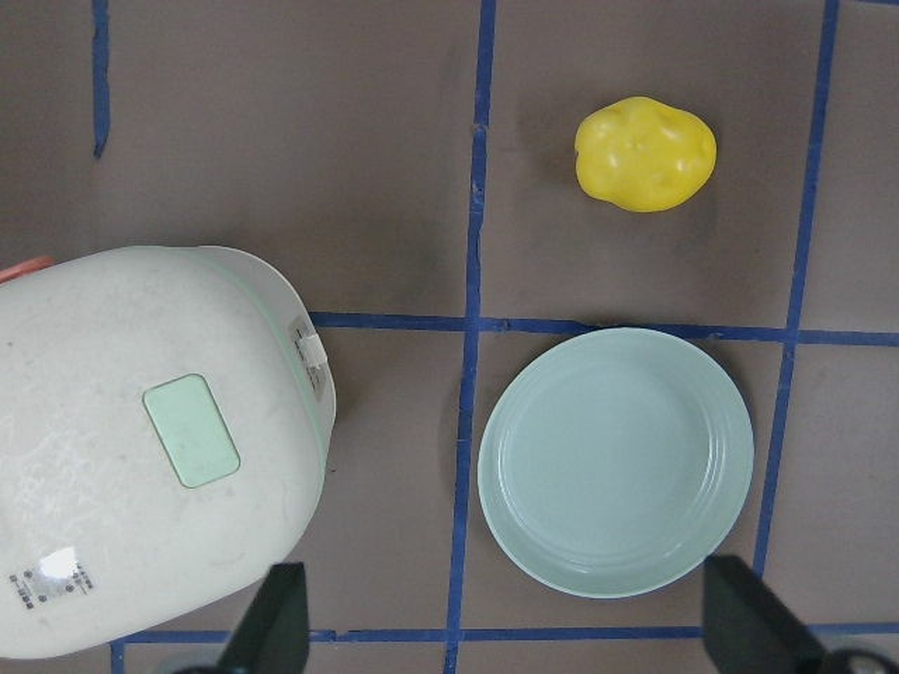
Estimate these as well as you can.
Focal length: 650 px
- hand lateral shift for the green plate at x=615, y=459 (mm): 107 to the right
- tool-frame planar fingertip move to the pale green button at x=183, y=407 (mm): 122 to the left; 20 up
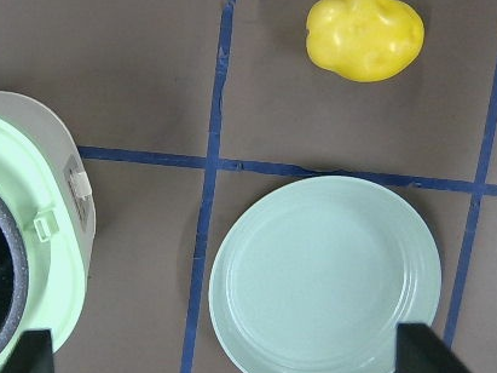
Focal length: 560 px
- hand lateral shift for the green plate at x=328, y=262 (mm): 117 to the right
